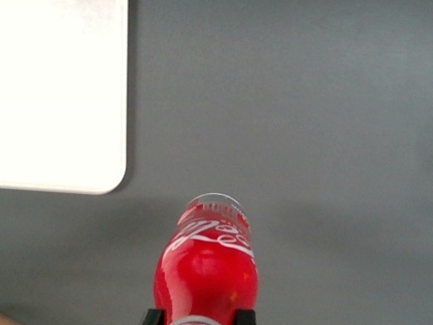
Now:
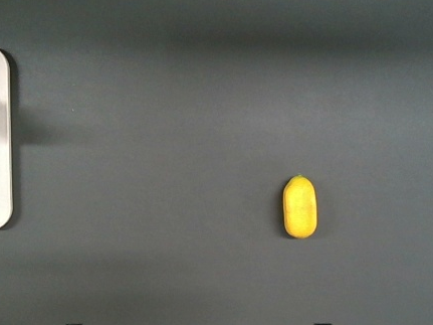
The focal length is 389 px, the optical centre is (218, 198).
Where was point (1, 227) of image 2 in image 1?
[112, 189]
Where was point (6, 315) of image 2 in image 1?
[114, 296]
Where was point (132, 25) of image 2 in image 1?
out of view
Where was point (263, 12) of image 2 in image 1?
out of view
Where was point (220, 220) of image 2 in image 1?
[391, 188]
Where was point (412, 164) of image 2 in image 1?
out of view
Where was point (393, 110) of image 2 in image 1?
out of view
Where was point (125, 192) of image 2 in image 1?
[274, 149]
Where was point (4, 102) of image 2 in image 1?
[119, 22]
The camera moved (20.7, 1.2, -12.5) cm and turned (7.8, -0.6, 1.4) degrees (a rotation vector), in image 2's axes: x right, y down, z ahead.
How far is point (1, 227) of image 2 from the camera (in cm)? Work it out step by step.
Same point in image 1: (112, 189)
Lens distortion: small
Corrected for the turn = (112, 189) rotated by (-7.8, 0.6, -1.4) degrees = (116, 245)
Parallax in x = 116 − 1 = 115 px
Pixels from centre = 116 − 218 = -102 px
Depth = (focal length × move right − pixels from centre × move ahead) ÷ parallax = (389 × 20.7 − (-102) × (-12.5)) ÷ 115 = (8052.3 − 1275) ÷ 115 = 6777.3 ÷ 115 = 58.9 cm
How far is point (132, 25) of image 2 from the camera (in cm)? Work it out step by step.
Same point in image 1: out of view, so can't triangulate
Depth by eye ≈ 54.7 cm
